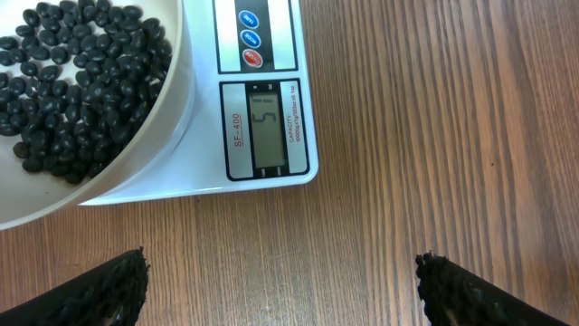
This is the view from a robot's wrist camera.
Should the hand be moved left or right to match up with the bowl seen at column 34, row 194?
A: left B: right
A
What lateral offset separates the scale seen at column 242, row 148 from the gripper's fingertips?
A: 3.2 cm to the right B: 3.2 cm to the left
B
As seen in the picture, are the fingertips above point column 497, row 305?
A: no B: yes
B
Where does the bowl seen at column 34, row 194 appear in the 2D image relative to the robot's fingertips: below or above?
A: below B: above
B
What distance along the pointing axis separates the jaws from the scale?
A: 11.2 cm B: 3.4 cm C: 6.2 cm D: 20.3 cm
A
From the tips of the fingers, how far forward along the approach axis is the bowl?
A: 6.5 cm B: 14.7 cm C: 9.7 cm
A
